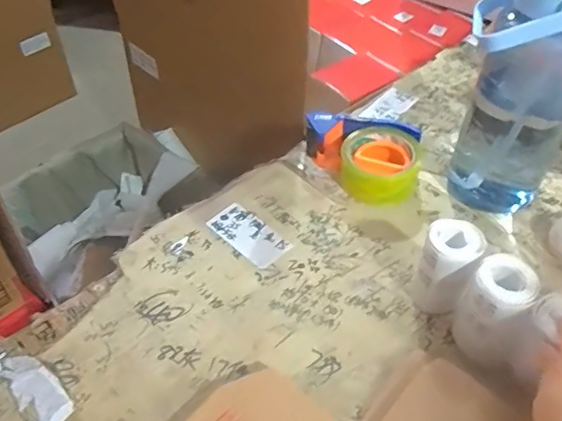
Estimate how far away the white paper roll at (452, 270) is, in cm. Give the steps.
Edges: (462, 220), (433, 313)
Real span: about 9.4 cm
Apparent span = sqrt((462 - 433)^2 + (313 - 220)^2) = 97 px
Focal length: about 510 px
Distance = focal length * real span / apparent span = 510 * 9.4 / 97 = 49.4 cm
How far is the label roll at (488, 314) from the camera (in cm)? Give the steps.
Edges: (518, 257), (468, 357)
Real span: about 10.0 cm
Apparent span = sqrt((518 - 468)^2 + (357 - 257)^2) = 112 px
Distance = focal length * real span / apparent span = 510 * 10.0 / 112 = 45.5 cm
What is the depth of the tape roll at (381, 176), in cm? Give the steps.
Edges: (339, 166), (421, 165)
Real span: about 10.2 cm
Apparent span = sqrt((421 - 339)^2 + (166 - 165)^2) = 82 px
Distance = focal length * real span / apparent span = 510 * 10.2 / 82 = 63.4 cm
